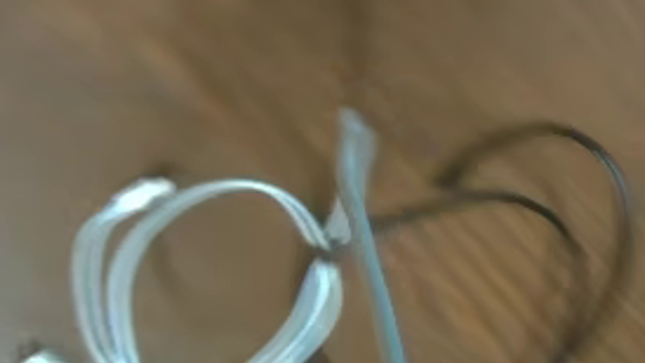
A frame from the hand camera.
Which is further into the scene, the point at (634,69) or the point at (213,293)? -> point at (634,69)
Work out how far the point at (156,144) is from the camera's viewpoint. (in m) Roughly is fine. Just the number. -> 0.34
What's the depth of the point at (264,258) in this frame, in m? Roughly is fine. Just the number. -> 0.36
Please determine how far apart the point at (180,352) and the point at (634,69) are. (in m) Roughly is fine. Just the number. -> 0.30
